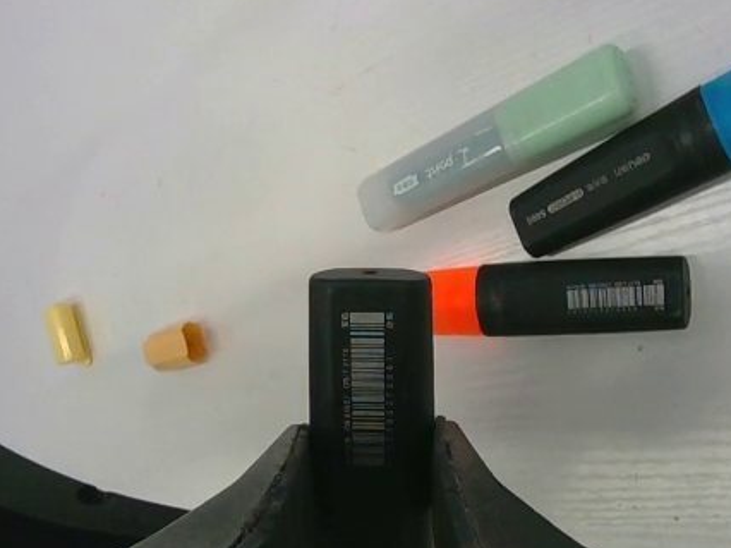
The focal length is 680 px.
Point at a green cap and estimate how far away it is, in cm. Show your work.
Location: (573, 107)
Edges: (505, 145), (631, 75)
Apparent span = √((631 - 505)² + (145 - 75)²) = 144 px
True span ≈ 4.6 cm
Distance from the camera = focal length × true span / apparent span = 680 × 4.6 / 144 = 21.7 cm
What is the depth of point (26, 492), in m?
0.163
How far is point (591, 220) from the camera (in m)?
0.227
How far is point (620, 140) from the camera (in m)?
0.215
